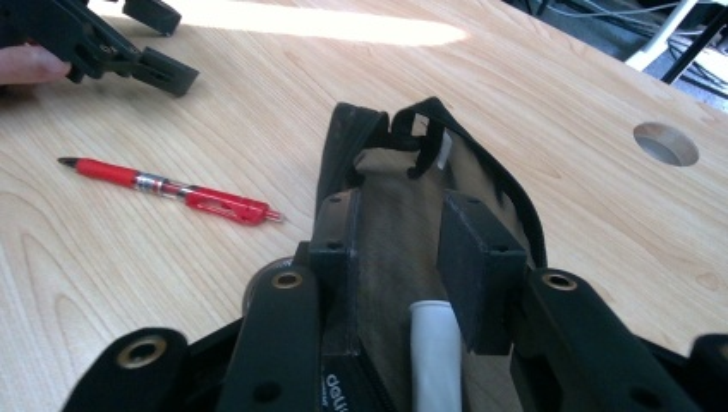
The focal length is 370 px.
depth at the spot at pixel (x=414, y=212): 24.0 cm
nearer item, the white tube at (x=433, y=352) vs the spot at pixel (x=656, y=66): the white tube at (x=433, y=352)
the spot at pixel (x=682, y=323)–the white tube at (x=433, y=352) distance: 15.2 cm
